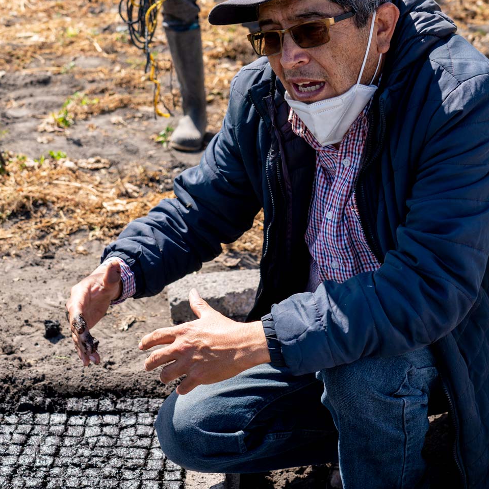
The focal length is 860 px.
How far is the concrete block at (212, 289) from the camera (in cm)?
348.6
